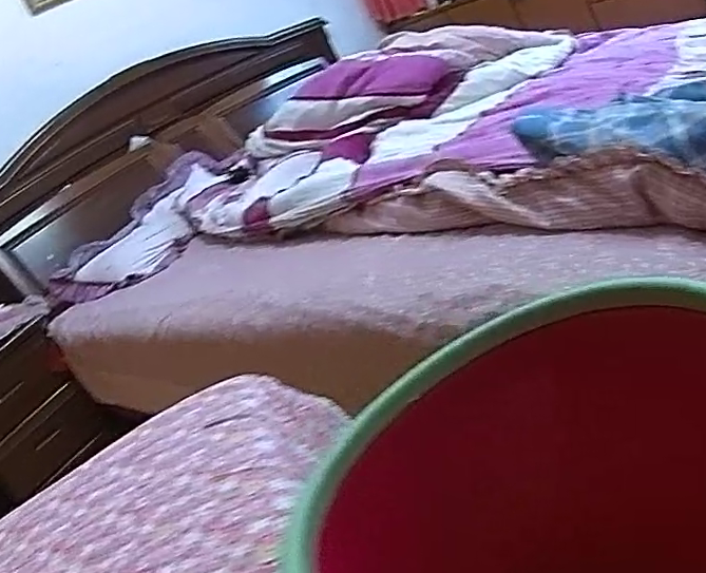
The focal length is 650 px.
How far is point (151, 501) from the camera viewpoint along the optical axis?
39.3 centimetres

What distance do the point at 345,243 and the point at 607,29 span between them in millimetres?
2257

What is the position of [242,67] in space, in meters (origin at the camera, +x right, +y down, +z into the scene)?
(-0.478, -1.013, 2.792)

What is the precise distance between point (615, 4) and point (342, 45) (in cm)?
138.1

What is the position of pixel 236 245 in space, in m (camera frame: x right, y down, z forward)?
(-0.284, -0.108, 1.597)

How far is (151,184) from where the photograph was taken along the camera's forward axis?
2.365 metres

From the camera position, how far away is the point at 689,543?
12.93 inches

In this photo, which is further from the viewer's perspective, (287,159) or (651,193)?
(287,159)

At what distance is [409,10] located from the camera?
3352 mm

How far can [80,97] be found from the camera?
89.75 inches

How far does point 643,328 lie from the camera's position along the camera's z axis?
1.010 ft

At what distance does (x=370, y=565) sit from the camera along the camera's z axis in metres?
0.290

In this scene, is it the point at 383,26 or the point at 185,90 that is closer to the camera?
the point at 185,90

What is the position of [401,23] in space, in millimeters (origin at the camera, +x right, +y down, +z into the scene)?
(266, -1485, 3402)

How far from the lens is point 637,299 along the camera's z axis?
30.7cm

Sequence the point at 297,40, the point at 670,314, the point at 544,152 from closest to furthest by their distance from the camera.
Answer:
the point at 670,314 → the point at 544,152 → the point at 297,40

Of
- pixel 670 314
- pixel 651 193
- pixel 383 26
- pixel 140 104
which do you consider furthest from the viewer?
pixel 383 26

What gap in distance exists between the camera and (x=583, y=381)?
335mm

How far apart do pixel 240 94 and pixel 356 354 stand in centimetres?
216.9

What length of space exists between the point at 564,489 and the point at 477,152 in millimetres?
643

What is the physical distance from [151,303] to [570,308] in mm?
1266

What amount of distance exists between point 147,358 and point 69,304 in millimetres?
751

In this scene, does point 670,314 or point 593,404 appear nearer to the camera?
point 670,314
